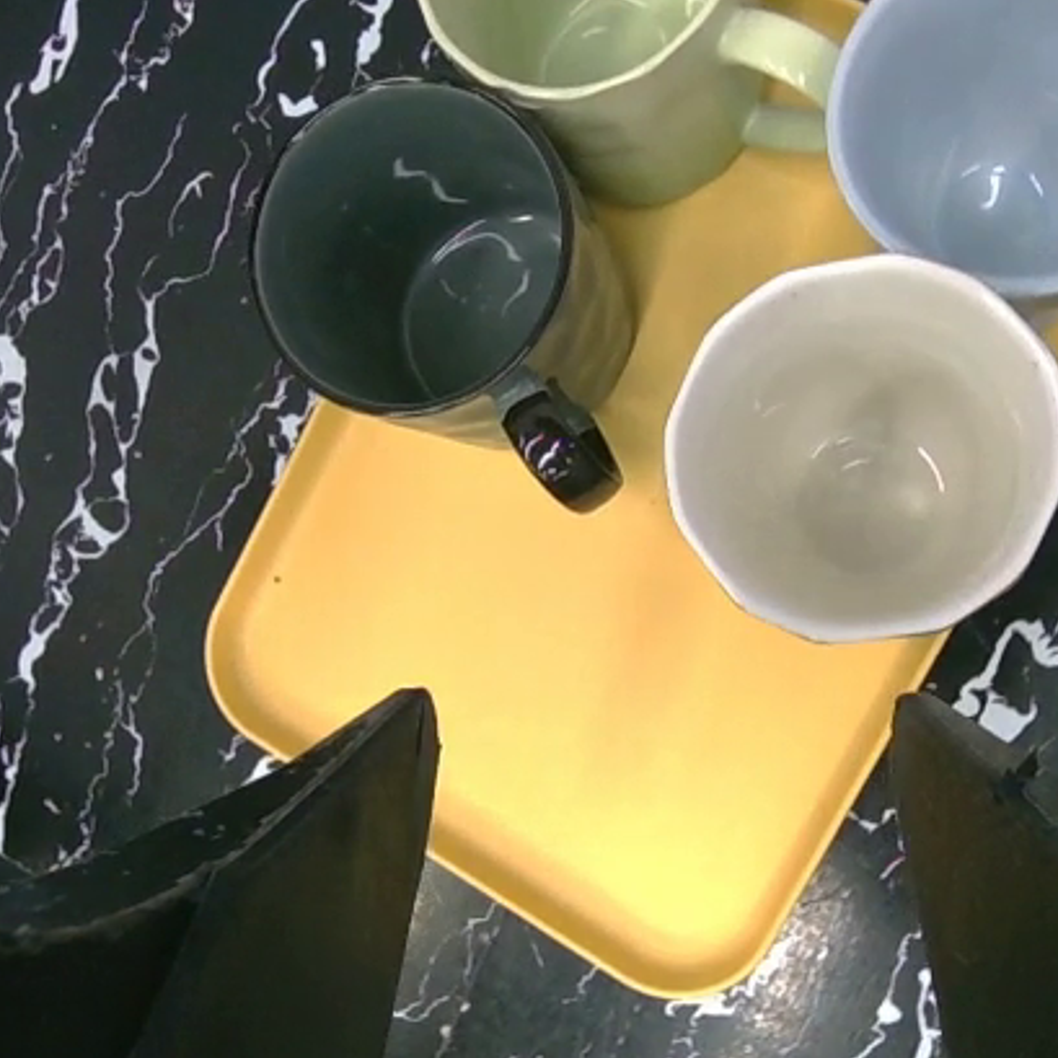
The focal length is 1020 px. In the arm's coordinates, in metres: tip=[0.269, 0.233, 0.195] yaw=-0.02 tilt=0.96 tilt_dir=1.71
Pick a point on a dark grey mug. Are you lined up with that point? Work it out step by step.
Dark grey mug: at (441, 288)
Where the gripper would land if it went straight down: (789, 680)
Gap right in the picture ≈ -0.111 m
Gap up in the picture ≈ 0.130 m
Picture right, in the arm's axes = (cos(yaw), sin(yaw)) = (cos(-0.02), sin(-0.02)) = (1.000, -0.020)
Picture up, in the arm's axes = (-sin(yaw), cos(yaw)) = (0.020, 1.000)
Move = gap right × picture right + gap up × picture up = -0.111 × (1.000, -0.020) + 0.130 × (0.020, 1.000) = (-0.108, 0.132) m
Goal = tip + move = (0.269, 0.233) + (-0.108, 0.132) = (0.161, 0.365) m
Distance to move = √((-0.108)² + 0.132²) = 0.171 m
Lined up (within 0.02 m)? 0.171 ≥ 0.02, so no
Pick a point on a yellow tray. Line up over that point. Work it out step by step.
Yellow tray: at (658, 759)
Where the gripper would land if it went straight down: (789, 680)
Gap right in the picture ≈ -0.042 m
Gap up in the picture ≈ -0.026 m
Picture right, in the arm's axes = (cos(yaw), sin(yaw)) = (cos(-0.02), sin(-0.02)) = (1.000, -0.020)
Picture up, in the arm's axes = (-sin(yaw), cos(yaw)) = (0.020, 1.000)
Move = gap right × picture right + gap up × picture up = -0.042 × (1.000, -0.020) + (-0.026) × (0.020, 1.000) = (-0.043, -0.025) m
Goal = tip + move = (0.269, 0.233) + (-0.043, -0.025) = (0.226, 0.208) m
Distance to move = √((-0.043)² + (-0.025)²) = 0.050 m
Lined up already (within 0.02 m)? 0.050 ≥ 0.02, so no
